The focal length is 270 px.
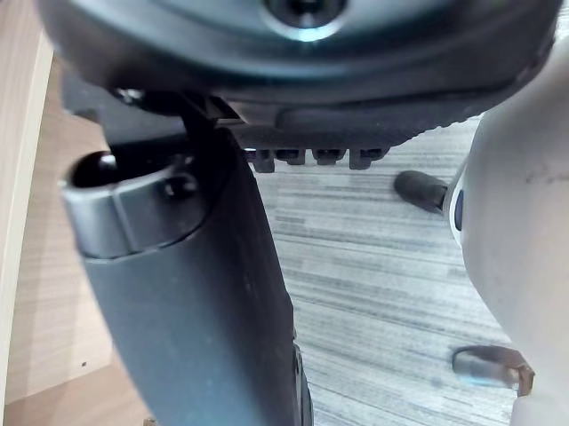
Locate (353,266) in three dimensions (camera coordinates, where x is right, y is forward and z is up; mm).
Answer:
(141, 598, -108)

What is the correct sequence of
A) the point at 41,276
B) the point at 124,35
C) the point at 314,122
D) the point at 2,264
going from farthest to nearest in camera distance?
the point at 41,276, the point at 2,264, the point at 314,122, the point at 124,35

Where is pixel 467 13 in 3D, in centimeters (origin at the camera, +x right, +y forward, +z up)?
(2.9, 4.3, 3.4)

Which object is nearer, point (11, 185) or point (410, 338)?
point (11, 185)

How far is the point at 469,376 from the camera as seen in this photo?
0.501 metres

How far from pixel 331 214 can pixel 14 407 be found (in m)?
0.707

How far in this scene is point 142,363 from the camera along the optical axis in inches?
2.65

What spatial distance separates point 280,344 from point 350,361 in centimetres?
59.9

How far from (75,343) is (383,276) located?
26.89 inches

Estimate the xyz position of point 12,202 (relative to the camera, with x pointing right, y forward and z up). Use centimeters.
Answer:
(-36.4, 34.6, 2.1)

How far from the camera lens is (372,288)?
1.905ft

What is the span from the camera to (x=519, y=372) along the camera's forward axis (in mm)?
465

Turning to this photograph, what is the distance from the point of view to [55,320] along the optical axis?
52.0cm

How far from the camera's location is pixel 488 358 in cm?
49.0

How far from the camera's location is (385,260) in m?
0.568

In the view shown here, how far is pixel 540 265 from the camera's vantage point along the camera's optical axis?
0.422 ft

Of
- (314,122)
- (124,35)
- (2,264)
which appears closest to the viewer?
(124,35)

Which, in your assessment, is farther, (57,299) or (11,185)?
(57,299)

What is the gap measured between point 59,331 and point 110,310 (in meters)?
0.666

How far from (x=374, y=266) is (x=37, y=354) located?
67.9 cm

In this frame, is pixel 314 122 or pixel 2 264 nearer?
pixel 314 122

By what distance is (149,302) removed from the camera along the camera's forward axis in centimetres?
6.1

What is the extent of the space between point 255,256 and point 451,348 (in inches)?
23.61
